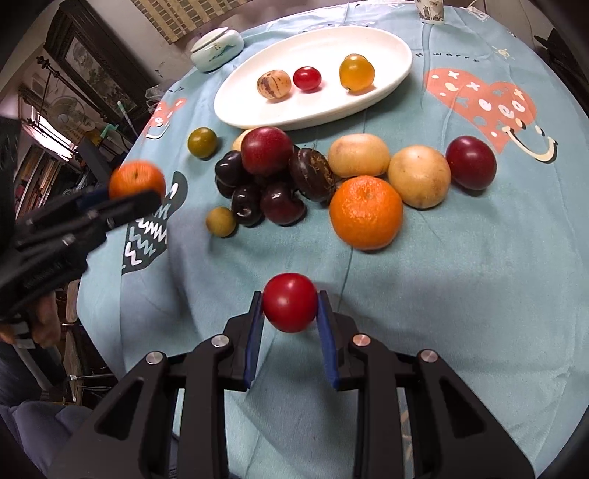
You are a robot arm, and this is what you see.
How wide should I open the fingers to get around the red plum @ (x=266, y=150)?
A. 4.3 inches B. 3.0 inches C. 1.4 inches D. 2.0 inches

C.

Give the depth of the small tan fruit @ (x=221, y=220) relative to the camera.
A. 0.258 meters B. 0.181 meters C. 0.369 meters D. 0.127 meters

B.

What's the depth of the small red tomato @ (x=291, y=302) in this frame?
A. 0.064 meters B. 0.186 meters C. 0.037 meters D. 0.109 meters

D.

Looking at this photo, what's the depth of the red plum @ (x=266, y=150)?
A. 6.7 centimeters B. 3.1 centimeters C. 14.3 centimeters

C.

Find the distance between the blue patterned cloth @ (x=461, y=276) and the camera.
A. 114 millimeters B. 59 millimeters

A.

